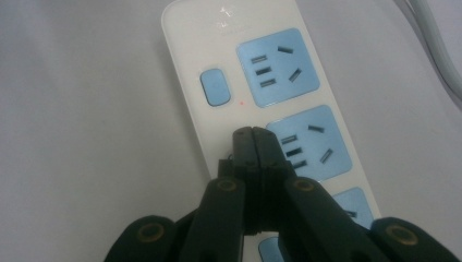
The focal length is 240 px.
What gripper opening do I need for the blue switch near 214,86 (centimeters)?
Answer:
1.2
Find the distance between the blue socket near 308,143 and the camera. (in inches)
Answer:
4.4
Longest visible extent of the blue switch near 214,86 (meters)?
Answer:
0.018
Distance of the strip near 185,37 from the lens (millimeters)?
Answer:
117
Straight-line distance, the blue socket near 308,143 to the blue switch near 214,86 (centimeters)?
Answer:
5.3
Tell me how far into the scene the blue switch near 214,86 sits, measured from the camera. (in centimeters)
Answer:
11.5
